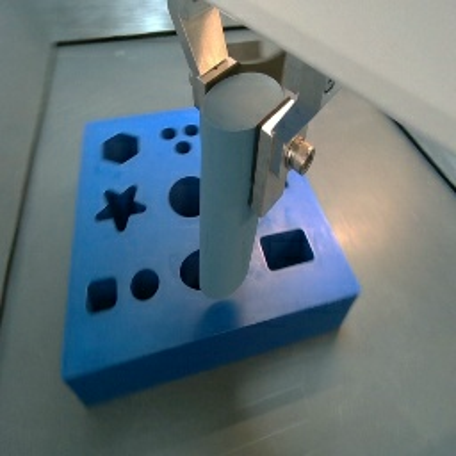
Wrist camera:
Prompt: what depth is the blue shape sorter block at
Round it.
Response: The picture puts the blue shape sorter block at a depth of 0.21 m.

